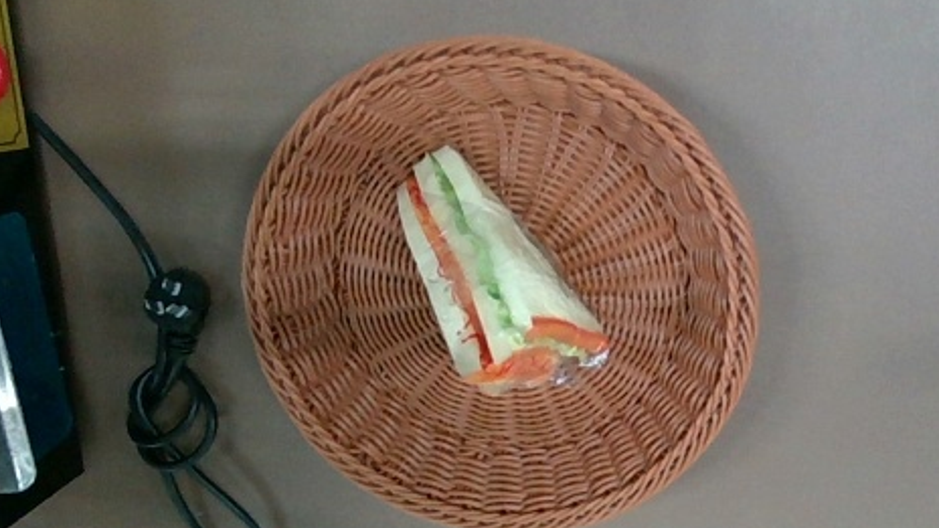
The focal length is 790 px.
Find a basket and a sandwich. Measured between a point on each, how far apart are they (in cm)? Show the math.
Basket: pixel (689, 369), depth ≈ 46.3 cm
Sandwich: pixel (496, 272), depth ≈ 41.8 cm
Offset across the image ≈ 12.2 cm
Depth offset = 46.3 − 41.8 = 4.5 cm
Straight-line distance = √(offset across the image² + depth offset²) = √(12.2² + 4.5²) = 13.0 cm
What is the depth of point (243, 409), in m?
0.536
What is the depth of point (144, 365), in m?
0.533
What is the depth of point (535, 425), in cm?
49.3
